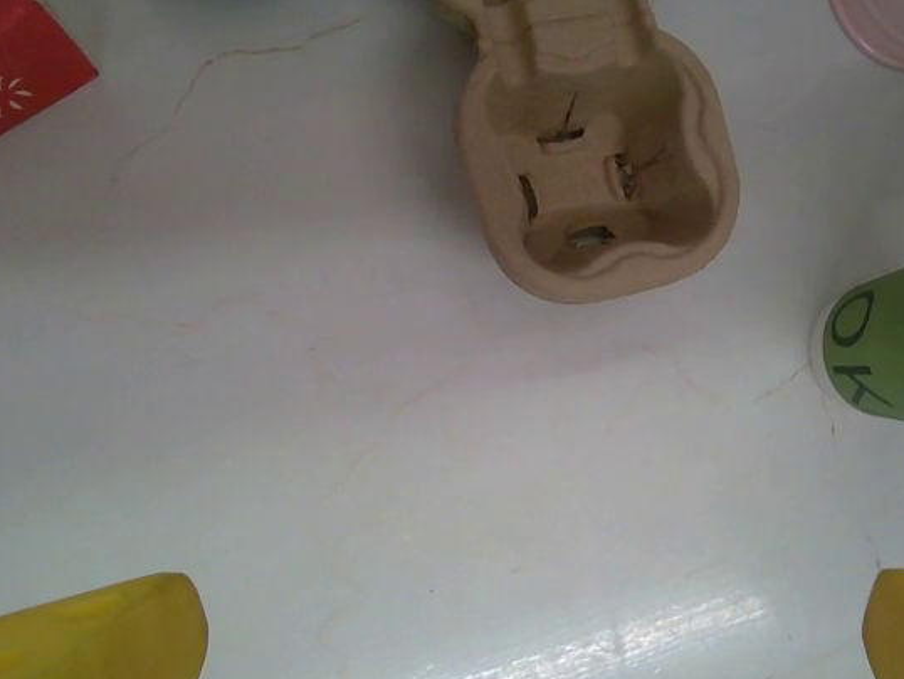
the cardboard cup carrier lateral side vs the fingertips: right
the cardboard cup carrier ahead of fingertips along the gripper's pointing direction (m): 0.24
vertical gripper jog to the cardboard cup carrier in wrist frame (m): up 0.03
